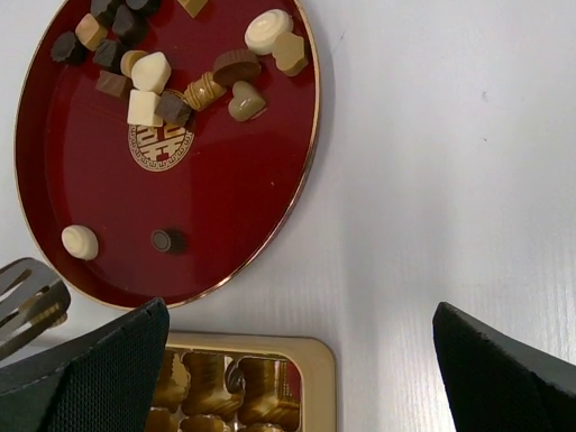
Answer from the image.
1. Splitting the image down the middle and listing items per half, on which half's list, right or left, does the chocolate at (66, 51) appear?
left
2. Dragging the chocolate at (66, 51) to the left in the image: toward the centre or away from the centre?
away from the centre
